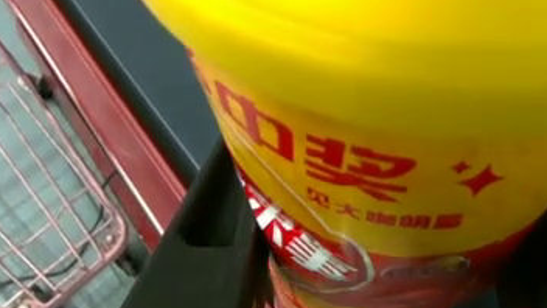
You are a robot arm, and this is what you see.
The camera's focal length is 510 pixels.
depth at pixel <104, 307>	112.3 cm
pixel <44, 47> distance from viewpoint	35.6 cm
depth of pixel <153, 95>	28.7 cm
farther from viewpoint pixel <106, 274> vs pixel <235, 268>	Pixel <106, 274>
depth of pixel <226, 196>	9.4 cm
viewer distance to pixel <87, 290>	113.7 cm
